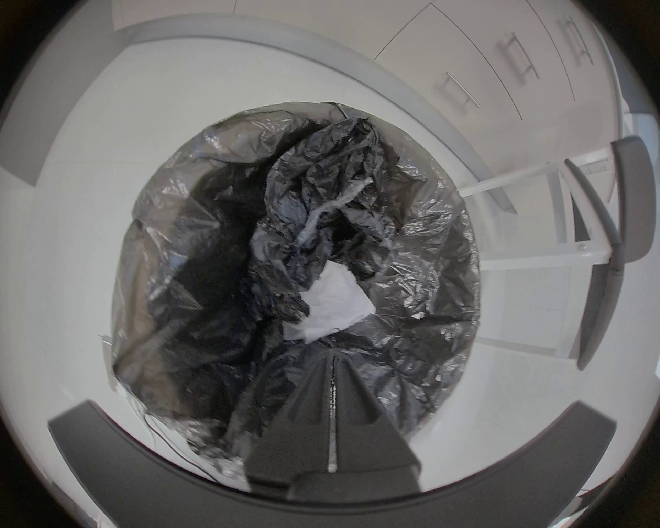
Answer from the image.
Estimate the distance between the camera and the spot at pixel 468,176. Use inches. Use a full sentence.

Relative to the camera, the spot at pixel 468,176 sits at a depth of 25.4 inches.

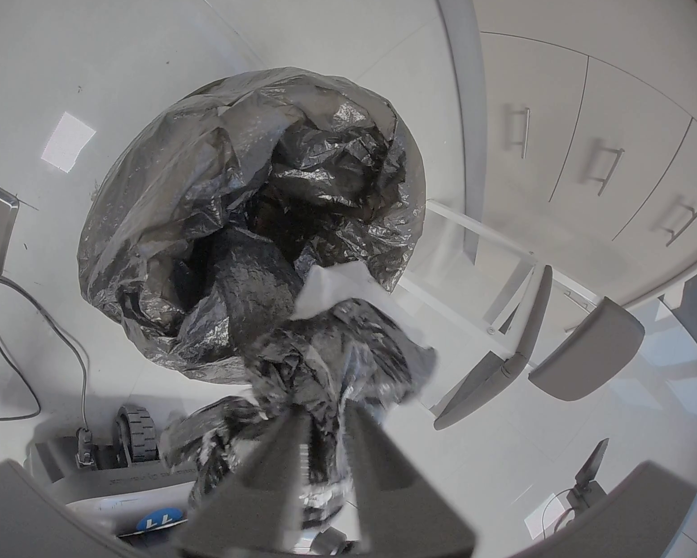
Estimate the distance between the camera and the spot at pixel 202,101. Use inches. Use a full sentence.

Relative to the camera, the spot at pixel 202,101 sits at a depth of 3.0 inches.

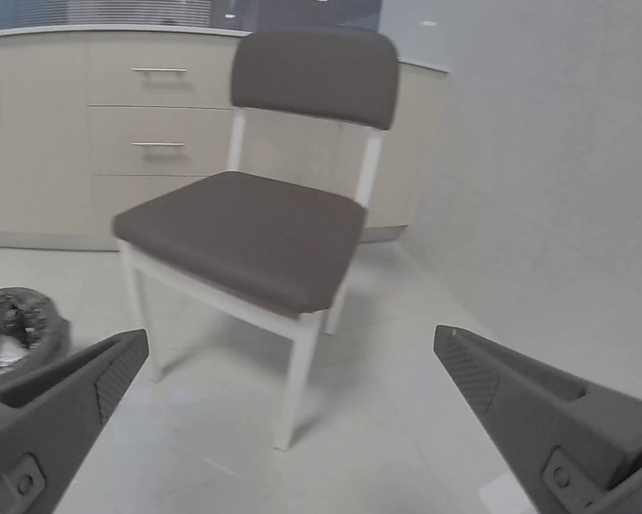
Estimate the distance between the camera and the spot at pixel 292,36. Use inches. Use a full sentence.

Relative to the camera, the spot at pixel 292,36 sits at a depth of 21.1 inches.

